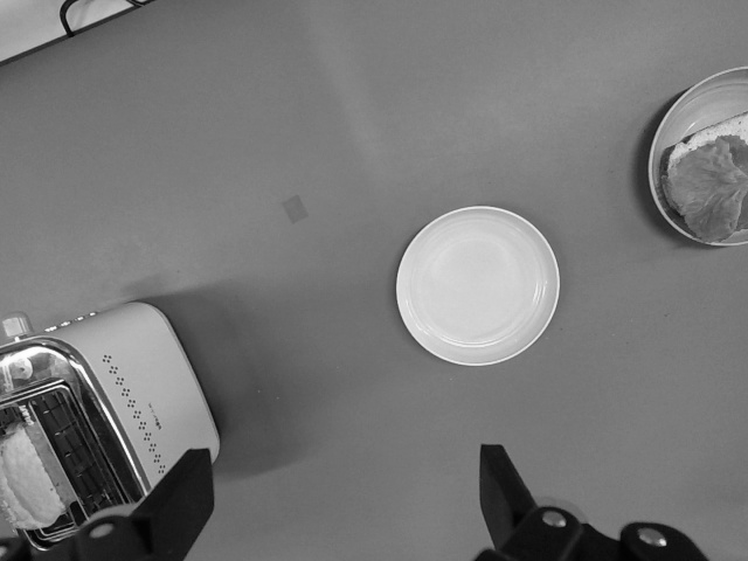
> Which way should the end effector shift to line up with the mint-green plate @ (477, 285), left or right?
With the gripper as reference, the mint-green plate @ (477, 285) sits to the right.
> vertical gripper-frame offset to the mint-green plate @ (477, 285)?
On the wrist cam picture, the mint-green plate @ (477, 285) is away from where the fingers aim, vertically, by 1.0 inches up.
